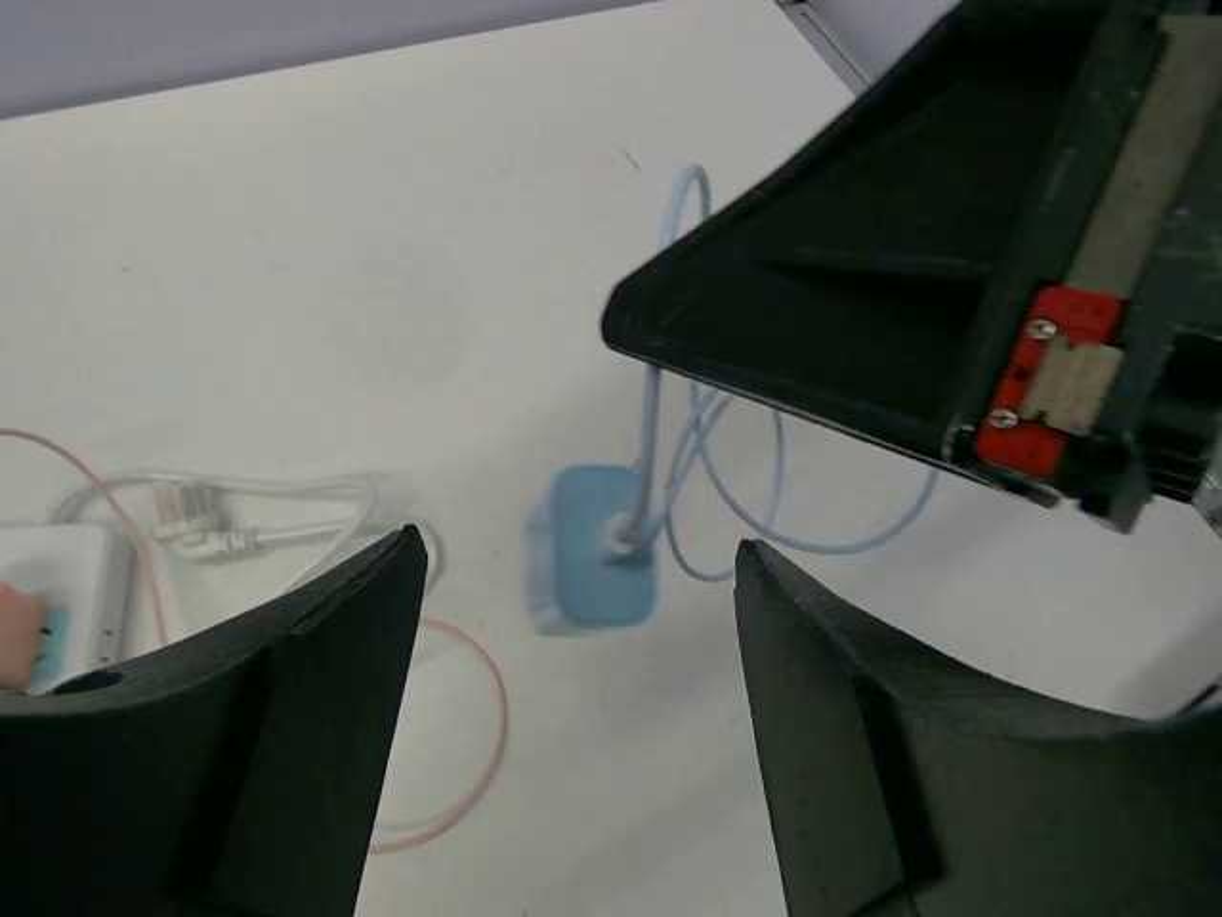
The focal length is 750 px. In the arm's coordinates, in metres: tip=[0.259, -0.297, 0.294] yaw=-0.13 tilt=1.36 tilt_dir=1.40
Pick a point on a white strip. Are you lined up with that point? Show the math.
White strip: at (56, 593)
Where the gripper would land if lowered vertically: (483, 734)
Error right in the image ≈ -0.211 m
Error up in the image ≈ 0.050 m
Image right, in the arm's axes = (cos(yaw), sin(yaw)) = (cos(-0.13), sin(-0.13)) = (0.992, -0.130)
Image up, in the arm's axes = (-sin(yaw), cos(yaw)) = (0.130, 0.992)
Move = error right · image right + error up · image up = -0.211 · (0.992, -0.130) + 0.050 · (0.130, 0.992) = (-0.203, 0.077) m
Goal = tip + move = (0.259, -0.297) + (-0.203, 0.077) = (0.056, -0.220) m
Length of the move = √((-0.203)² + 0.077²) = 0.217 m
Lined up (within 0.02 m)? 0.217 ≥ 0.02, so no
